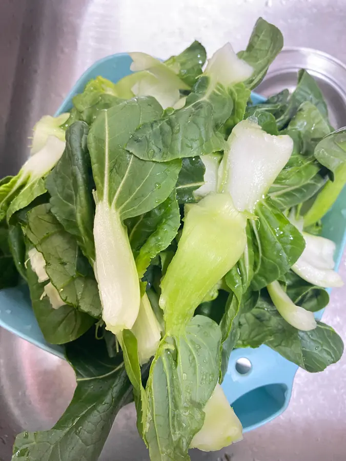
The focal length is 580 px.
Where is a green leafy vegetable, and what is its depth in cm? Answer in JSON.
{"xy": [122, 204], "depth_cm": 42.2}
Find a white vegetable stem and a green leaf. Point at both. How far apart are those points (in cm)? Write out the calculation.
White vegetable stem: at (115, 270), depth: about 41.7 cm
Green leaf: at (74, 189), depth: about 43.8 cm
Gap in the image plane: about 6.8 cm
Depth gap = 43.8 - 41.7 = 2.1 cm
Distance = sqrt(gap in the image plane^2 + depth gap^2) = sqrt(6.8^2 + 2.1^2) = 7.1 cm
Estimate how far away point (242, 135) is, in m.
0.48
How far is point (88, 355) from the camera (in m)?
0.53
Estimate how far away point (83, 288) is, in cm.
46.3
